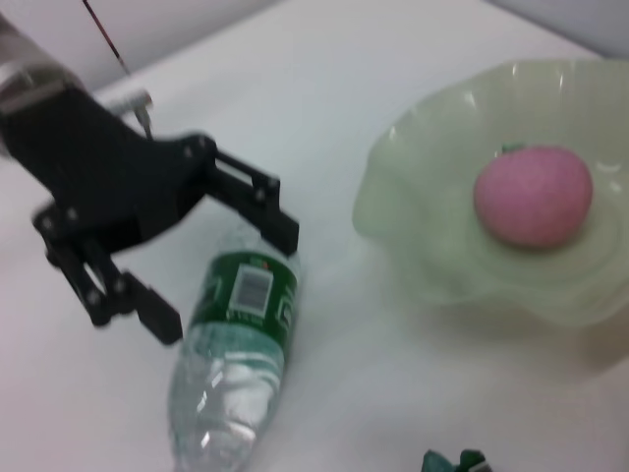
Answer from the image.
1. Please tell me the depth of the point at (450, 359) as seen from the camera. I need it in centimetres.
34.0
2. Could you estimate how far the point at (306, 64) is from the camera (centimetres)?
61.4
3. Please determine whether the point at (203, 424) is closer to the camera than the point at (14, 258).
yep
